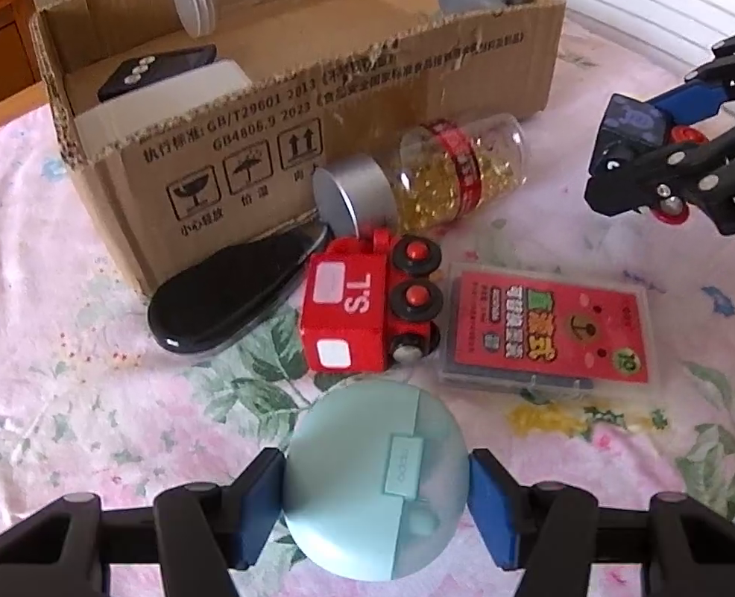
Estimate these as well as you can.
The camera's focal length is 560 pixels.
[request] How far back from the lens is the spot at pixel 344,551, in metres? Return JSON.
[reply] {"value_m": 0.125}
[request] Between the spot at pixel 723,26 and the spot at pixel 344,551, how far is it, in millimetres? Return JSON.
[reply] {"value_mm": 553}
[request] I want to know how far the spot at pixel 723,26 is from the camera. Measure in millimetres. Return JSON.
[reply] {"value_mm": 405}
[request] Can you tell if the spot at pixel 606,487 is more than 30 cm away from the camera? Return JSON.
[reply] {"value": false}
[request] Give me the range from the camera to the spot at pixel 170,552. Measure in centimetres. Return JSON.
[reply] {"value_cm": 7.4}
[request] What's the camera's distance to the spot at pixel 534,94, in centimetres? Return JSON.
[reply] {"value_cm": 28.9}
